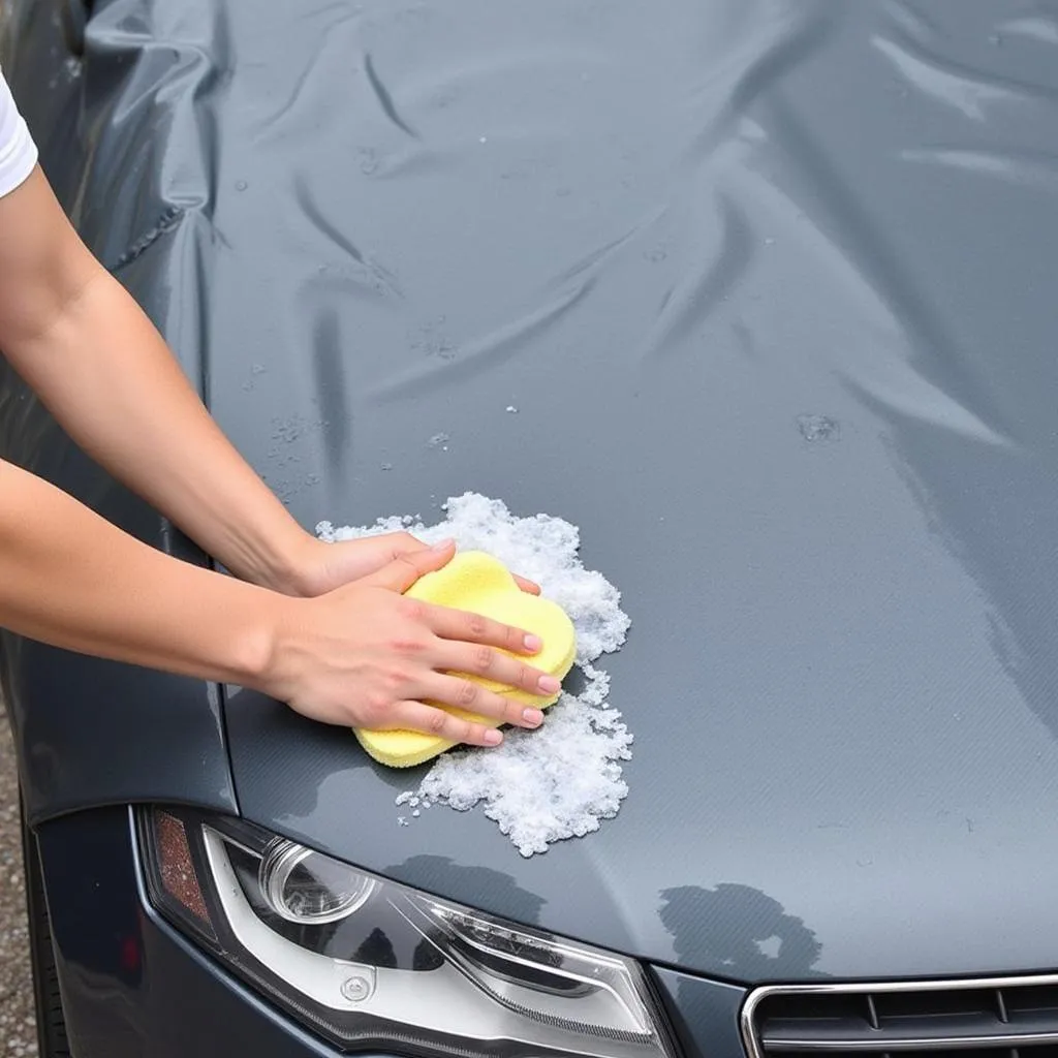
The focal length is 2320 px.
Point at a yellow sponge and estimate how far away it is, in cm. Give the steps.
Position in the image: (497, 604)
Edge pixels: (392, 767), (521, 589)
Size in the image = sqrt((521 - 392)^2 + (767 - 589)^2) = 220 px
Physical size: about 13.0 cm
Distance from the camera = focal length * physical size / size in the image = 2320 * 13.0 / 220 = 137.1 cm
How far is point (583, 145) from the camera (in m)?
1.67
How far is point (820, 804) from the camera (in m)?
1.26
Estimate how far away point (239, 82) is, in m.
1.77
